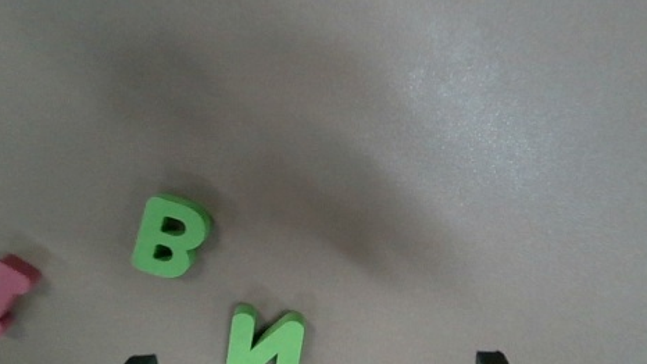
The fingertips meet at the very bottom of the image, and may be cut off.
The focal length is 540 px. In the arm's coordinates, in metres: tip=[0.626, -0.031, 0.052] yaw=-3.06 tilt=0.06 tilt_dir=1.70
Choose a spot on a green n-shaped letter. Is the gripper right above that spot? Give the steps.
Green n-shaped letter: at (278, 343)
Going straight down, the gripper lands at: (326, 286)
Offset right in the picture ≈ -0.019 m
Offset up in the picture ≈ -0.023 m
Picture right, in the arm's axes = (cos(yaw), sin(yaw)) = (cos(-3.06), sin(-3.06)) = (-0.997, -0.082)
Picture up, in the arm's axes = (-sin(yaw), cos(yaw)) = (0.082, -0.997)
Move = offset right * picture right + offset up * picture up = -0.019 * (-0.997, -0.082) + (-0.023) * (0.082, -0.997) = (0.017, 0.024) m
New position = tip + move = (0.626, -0.031) + (0.017, 0.024) = (0.643, -0.007) m
Length of the move = sqrt(0.017^2 + 0.024^2) = 0.029 m
Lined up (within 0.02 m)? 0.029 >= 0.02, so no
